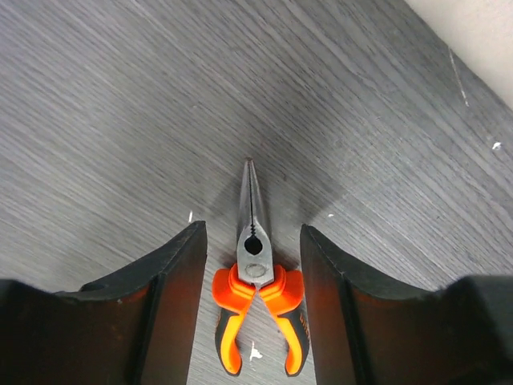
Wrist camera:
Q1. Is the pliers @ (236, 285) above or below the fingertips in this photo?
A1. below

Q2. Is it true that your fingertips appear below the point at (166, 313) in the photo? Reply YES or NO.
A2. NO

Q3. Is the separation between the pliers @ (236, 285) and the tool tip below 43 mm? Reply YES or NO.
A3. YES

